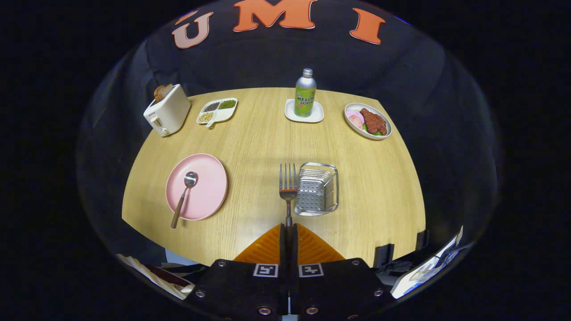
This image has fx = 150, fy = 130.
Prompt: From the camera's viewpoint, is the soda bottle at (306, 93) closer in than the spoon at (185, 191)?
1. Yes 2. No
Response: 2

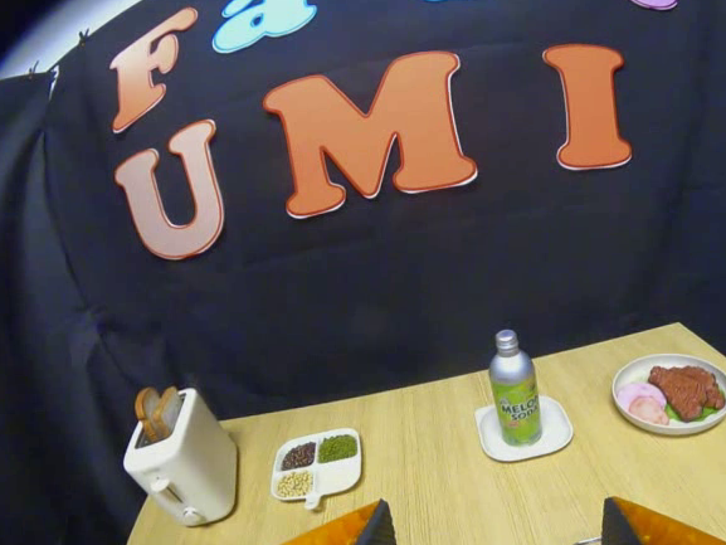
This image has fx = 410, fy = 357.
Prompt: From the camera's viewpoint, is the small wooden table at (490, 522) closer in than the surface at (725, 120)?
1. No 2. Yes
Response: 2

